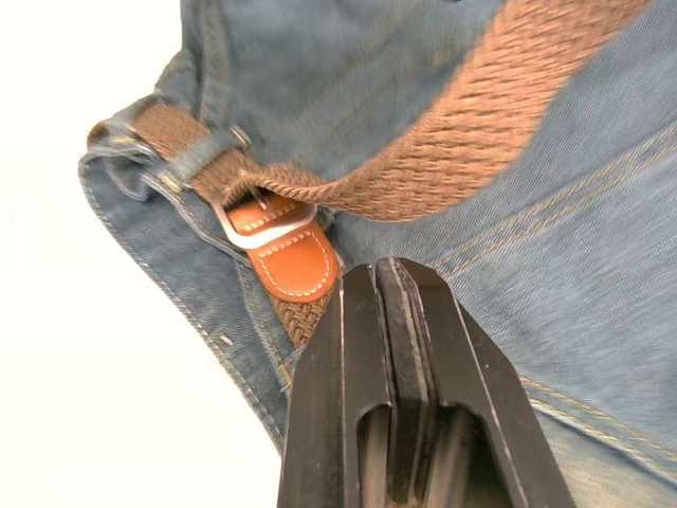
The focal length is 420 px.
The buckle at x=264, y=228 appears at a camera distance of 13.5 cm.
The camera is separated from the point at x=574, y=306 by 12.5 cm.
The extra depth of the point at x=556, y=382 over the point at x=413, y=340 is 5.0 cm.
The camera is separated from the point at x=373, y=97 by 14.3 cm.
Of the point at x=515, y=187 and the point at x=407, y=211, the one nearer the lens is the point at x=407, y=211.
The point at x=271, y=393 sits 11.8 cm from the camera.
